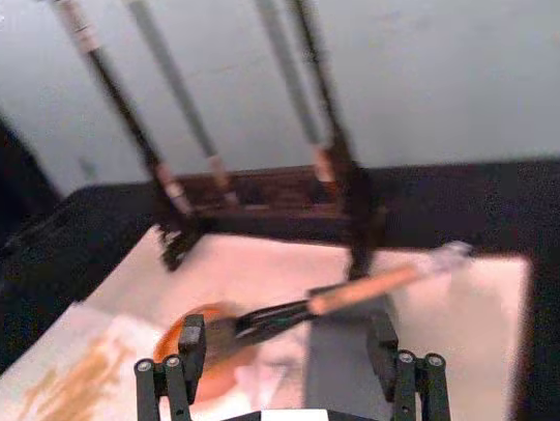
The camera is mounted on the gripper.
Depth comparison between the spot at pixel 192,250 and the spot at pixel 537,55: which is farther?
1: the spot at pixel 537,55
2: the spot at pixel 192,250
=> 2
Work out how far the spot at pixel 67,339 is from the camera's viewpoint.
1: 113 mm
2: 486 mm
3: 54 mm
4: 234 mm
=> 2
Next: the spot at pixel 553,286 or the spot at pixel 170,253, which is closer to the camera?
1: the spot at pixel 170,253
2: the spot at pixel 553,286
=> 2
